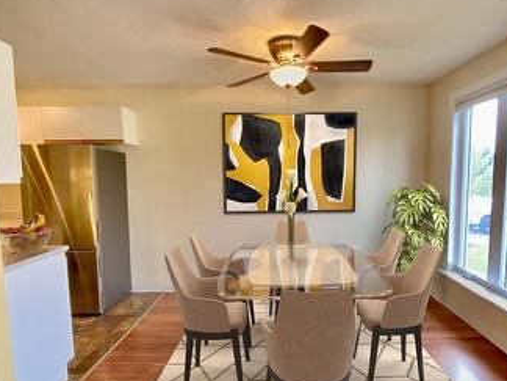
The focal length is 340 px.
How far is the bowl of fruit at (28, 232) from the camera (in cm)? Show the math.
Edge pixels: (2, 245), (49, 227)
True size ≈ 33.2 cm
Apparent size = sqrt((49 - 2)^2 + (245 - 227)^2) = 50 px
Distance = focal length * true size / apparent size = 340 * 33.2 / 50 = 225.8 cm
